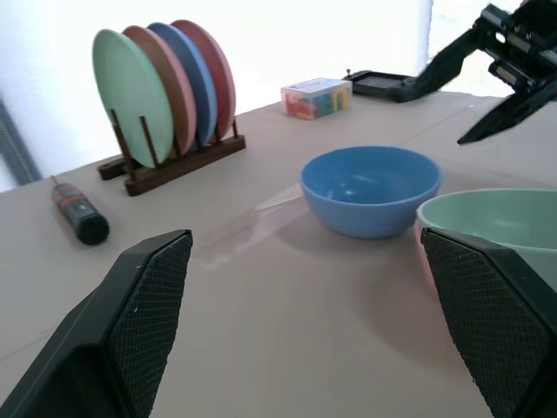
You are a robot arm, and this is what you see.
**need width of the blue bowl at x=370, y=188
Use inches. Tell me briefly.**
Somewhere near 4.6 inches.

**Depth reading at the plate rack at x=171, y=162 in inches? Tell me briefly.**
Looks like 20.2 inches.

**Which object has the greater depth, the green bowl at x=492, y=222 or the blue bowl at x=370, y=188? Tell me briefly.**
The blue bowl, by depth.

